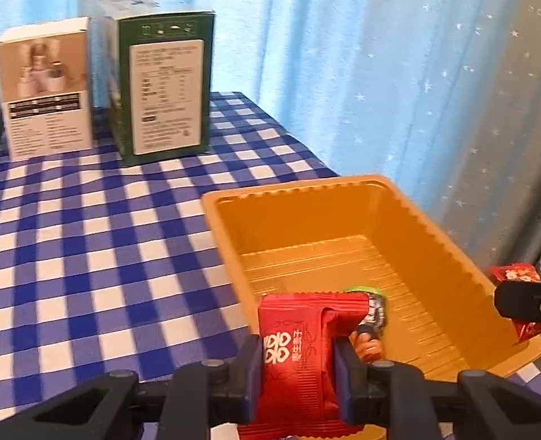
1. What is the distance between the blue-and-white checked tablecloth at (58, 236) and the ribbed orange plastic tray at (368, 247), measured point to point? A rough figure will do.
349 mm
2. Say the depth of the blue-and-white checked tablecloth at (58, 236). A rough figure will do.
425 mm
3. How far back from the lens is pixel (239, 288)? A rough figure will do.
311 mm
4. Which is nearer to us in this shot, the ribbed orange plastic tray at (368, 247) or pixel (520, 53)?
the ribbed orange plastic tray at (368, 247)
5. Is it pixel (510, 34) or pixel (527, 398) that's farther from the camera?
pixel (510, 34)
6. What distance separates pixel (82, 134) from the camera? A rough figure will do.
575 mm
